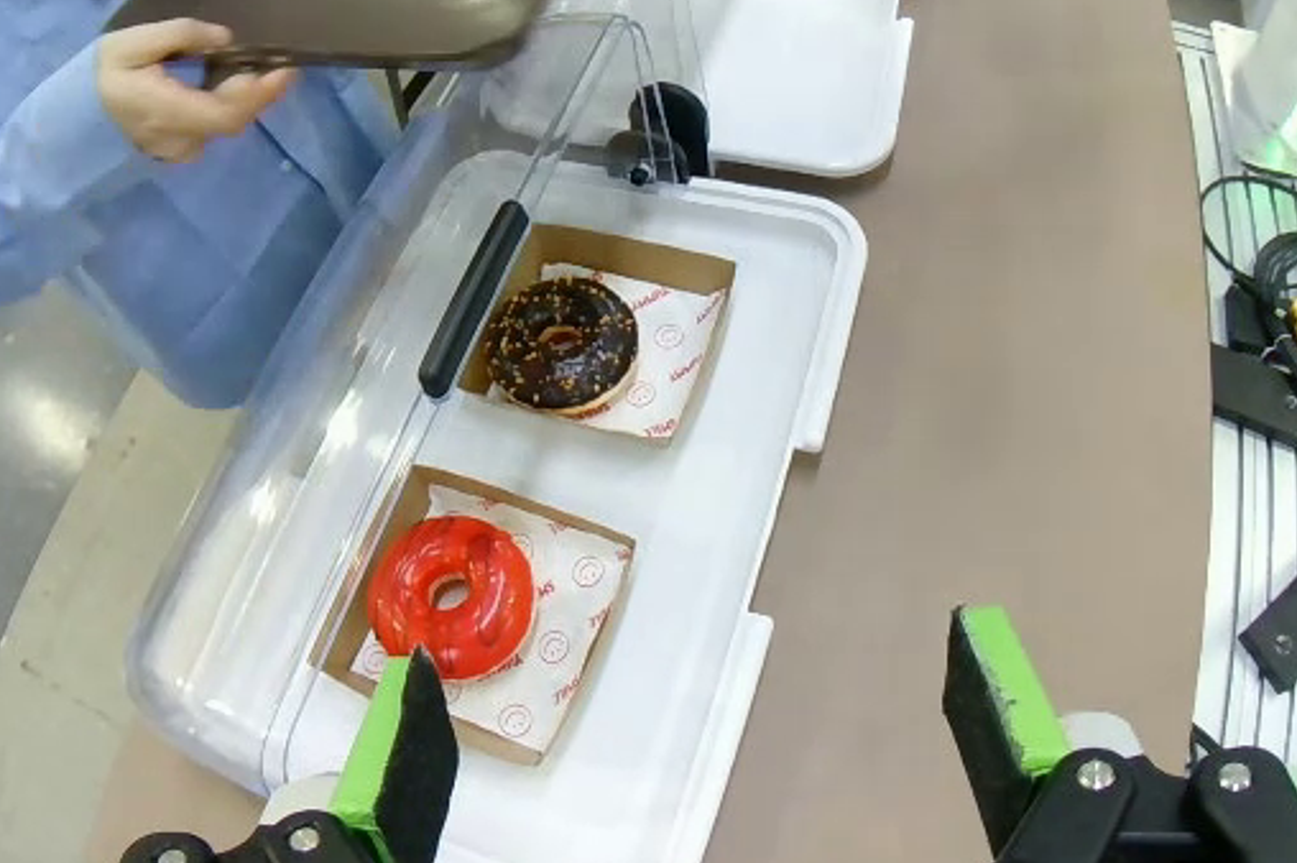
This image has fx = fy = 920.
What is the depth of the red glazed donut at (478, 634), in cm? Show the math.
Actual size ~ 8.8 cm
Edge pixels: (382, 564), (530, 628)
Size in pixels = sqrt((530 - 382)**2 + (628 - 564)**2) = 161 px
Distance from the camera = focal length * actual size / size in pixels = 920 * 8.8 / 161 = 50.3 cm
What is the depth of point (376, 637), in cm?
48.3
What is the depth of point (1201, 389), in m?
0.511
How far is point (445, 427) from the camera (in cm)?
55.3
